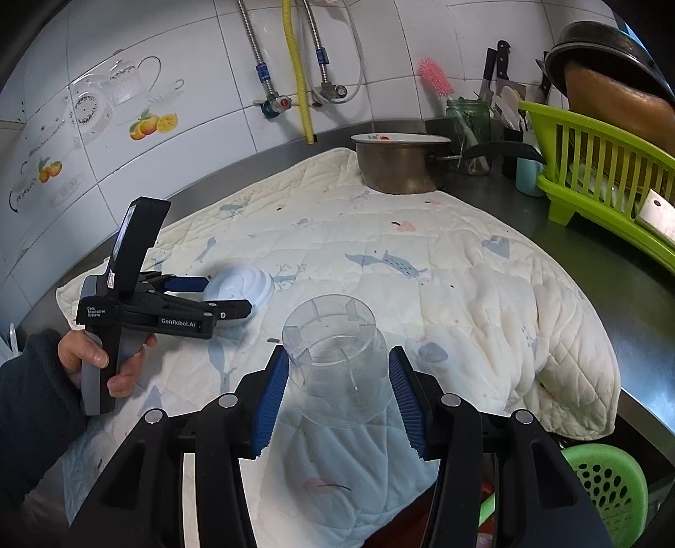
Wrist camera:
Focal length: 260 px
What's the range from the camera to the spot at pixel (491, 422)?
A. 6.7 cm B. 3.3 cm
A
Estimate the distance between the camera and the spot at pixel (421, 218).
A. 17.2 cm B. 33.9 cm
B
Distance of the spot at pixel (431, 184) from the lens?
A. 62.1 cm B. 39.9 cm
B
